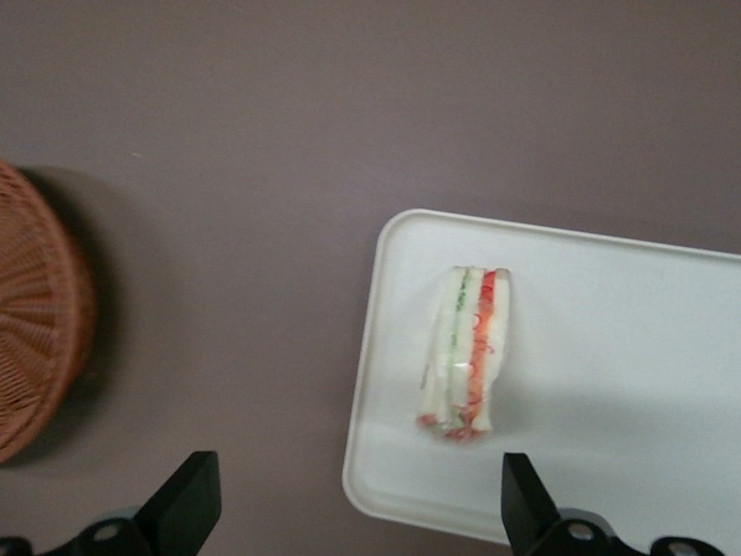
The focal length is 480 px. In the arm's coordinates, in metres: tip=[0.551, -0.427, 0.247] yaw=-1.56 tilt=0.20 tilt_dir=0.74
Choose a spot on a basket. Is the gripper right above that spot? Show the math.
Basket: pixel (47, 304)
Spot straight below the gripper: (423, 360)
Gap right in the image ≈ -0.344 m
Gap up in the image ≈ 0.049 m
Image right, in the arm's axes = (cos(yaw), sin(yaw)) = (cos(-1.56), sin(-1.56)) = (0.011, -1.000)
Image up, in the arm's axes = (-sin(yaw), cos(yaw)) = (1.000, 0.011)
Move = gap right * image right + gap up * image up = -0.344 * (0.011, -1.000) + 0.049 * (1.000, 0.011) = (0.045, 0.345) m
Goal = tip + move = (0.551, -0.427) + (0.045, 0.345) = (0.596, -0.082) m
Distance to move = sqrt(0.045^2 + 0.345^2) = 0.348 m
Lined up (within 0.02 m)? 0.348 >= 0.02, so no
